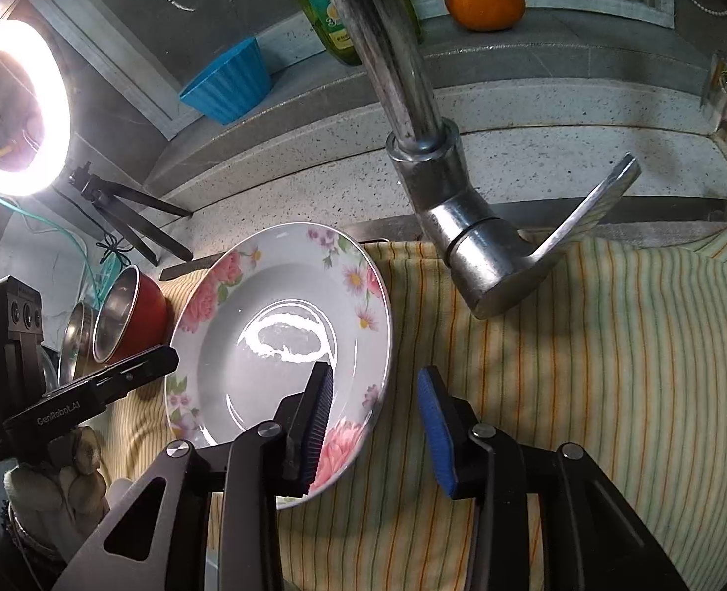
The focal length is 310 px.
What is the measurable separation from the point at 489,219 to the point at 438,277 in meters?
0.051

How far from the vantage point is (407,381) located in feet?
0.504

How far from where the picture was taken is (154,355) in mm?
163

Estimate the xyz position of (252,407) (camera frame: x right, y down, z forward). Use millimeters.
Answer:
(-75, 75, 187)

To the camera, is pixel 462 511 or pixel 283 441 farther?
pixel 462 511

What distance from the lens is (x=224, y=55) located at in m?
0.266

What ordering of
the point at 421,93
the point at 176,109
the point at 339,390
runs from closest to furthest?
the point at 421,93, the point at 339,390, the point at 176,109

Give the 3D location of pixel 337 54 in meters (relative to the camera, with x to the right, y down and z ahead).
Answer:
(-0.026, -0.222, 0.217)

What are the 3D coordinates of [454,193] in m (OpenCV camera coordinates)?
(0.044, -0.049, 0.138)

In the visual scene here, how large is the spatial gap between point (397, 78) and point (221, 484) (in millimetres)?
142

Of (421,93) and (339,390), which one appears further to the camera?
(339,390)

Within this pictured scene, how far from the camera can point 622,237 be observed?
13.1 centimetres

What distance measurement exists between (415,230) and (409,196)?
78 millimetres

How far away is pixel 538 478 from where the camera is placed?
2.36 inches

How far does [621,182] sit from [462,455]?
0.358 ft

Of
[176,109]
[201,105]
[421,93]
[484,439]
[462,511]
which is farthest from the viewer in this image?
[176,109]

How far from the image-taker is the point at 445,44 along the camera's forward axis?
189 millimetres

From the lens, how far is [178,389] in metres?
0.186

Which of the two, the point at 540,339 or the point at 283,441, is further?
the point at 540,339

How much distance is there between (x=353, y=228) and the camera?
0.830ft

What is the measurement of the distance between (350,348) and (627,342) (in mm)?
147

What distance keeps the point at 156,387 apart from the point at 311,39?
0.422 meters

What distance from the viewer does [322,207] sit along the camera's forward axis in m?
0.283
